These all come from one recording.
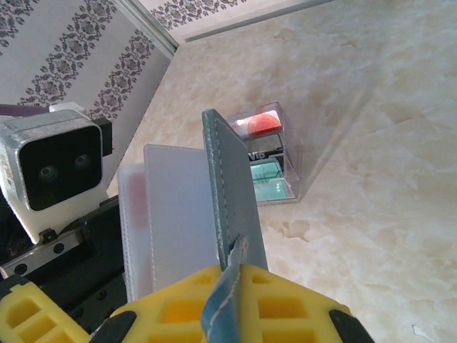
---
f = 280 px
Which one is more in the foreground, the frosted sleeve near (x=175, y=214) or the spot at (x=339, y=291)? the frosted sleeve near (x=175, y=214)
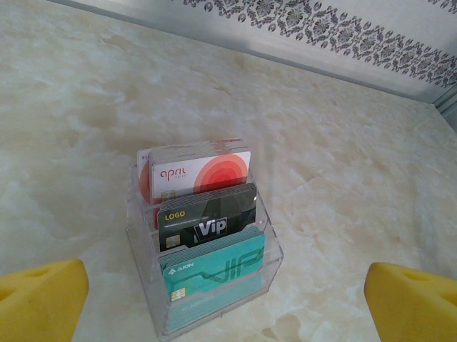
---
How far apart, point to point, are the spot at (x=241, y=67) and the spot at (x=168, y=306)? ~38.1 cm
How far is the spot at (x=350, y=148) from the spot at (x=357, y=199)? ~9.9 cm
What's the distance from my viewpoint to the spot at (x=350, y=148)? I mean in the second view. ~44.3 cm
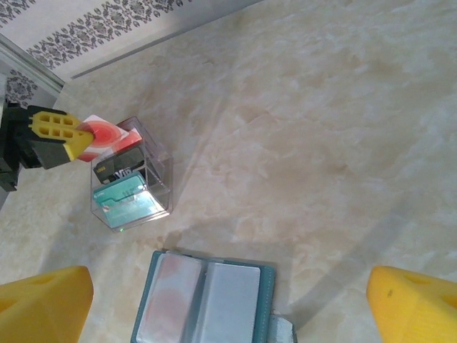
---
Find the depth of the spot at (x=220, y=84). ~44.0 cm
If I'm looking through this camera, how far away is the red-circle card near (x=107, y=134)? ~35.6 cm
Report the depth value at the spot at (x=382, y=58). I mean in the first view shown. ~40.1 cm
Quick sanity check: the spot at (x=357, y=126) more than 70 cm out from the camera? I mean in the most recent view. no
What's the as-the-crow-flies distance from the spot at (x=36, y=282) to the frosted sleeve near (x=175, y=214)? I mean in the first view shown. ~9.1 cm
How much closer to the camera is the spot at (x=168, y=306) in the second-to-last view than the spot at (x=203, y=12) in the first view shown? 51.0 cm
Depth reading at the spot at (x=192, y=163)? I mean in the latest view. ~39.3 cm
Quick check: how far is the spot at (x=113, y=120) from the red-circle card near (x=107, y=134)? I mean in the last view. ~22.0 cm
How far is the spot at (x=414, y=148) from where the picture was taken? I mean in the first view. ~32.7 cm
